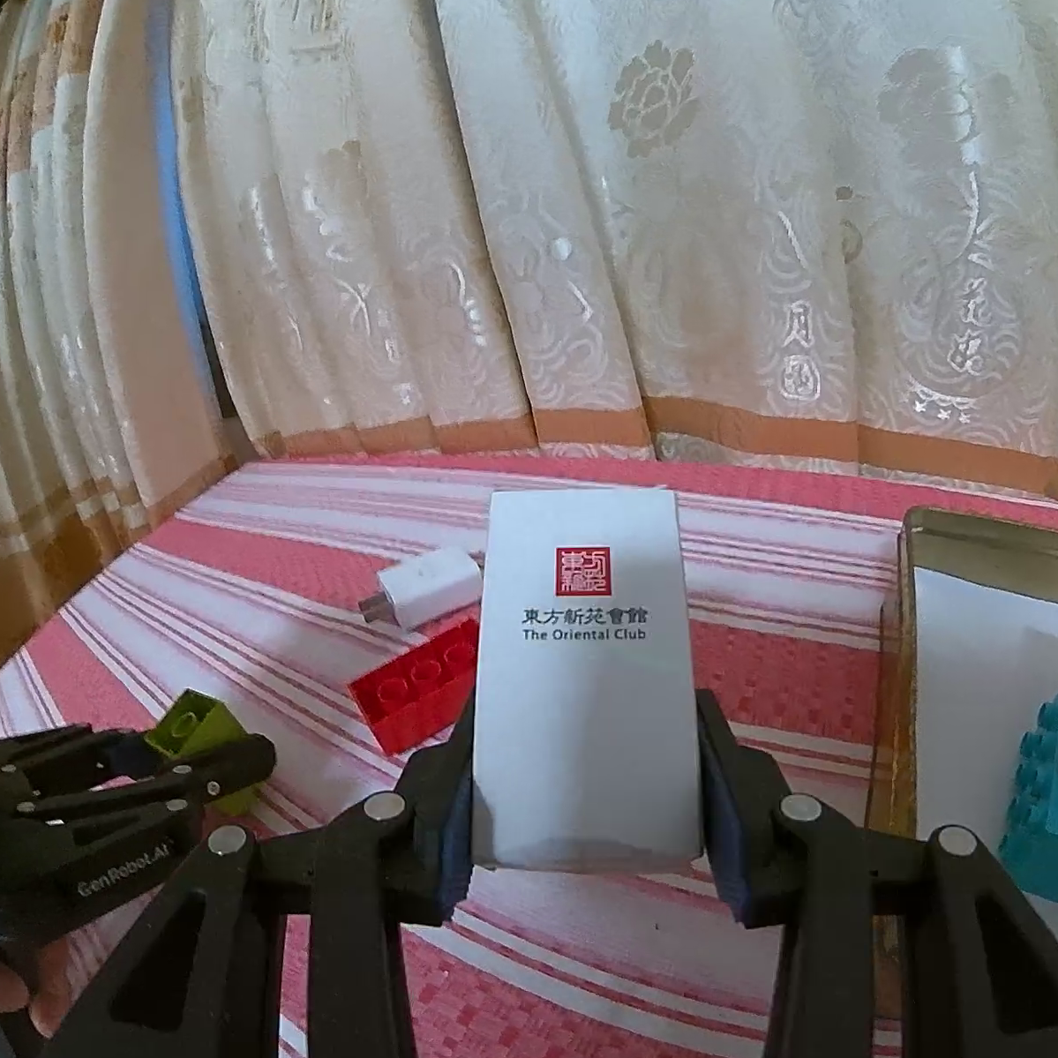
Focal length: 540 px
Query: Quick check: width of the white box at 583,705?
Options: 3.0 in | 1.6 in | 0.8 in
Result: 1.6 in
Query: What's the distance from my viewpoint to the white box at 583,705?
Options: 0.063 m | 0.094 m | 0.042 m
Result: 0.094 m
